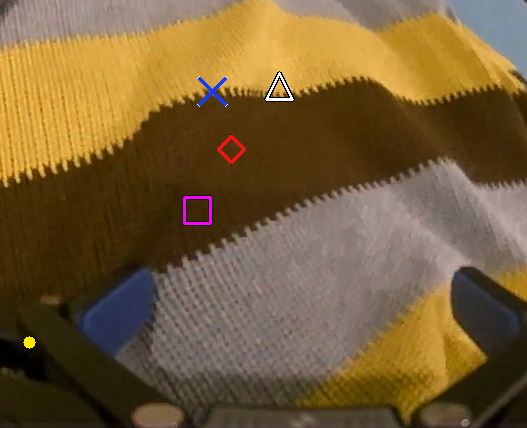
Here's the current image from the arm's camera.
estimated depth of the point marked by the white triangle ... 0.22 m
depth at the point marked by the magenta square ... 0.17 m
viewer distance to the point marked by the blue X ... 0.20 m
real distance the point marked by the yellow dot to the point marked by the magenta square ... 0.09 m
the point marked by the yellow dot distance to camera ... 0.08 m
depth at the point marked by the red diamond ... 0.18 m
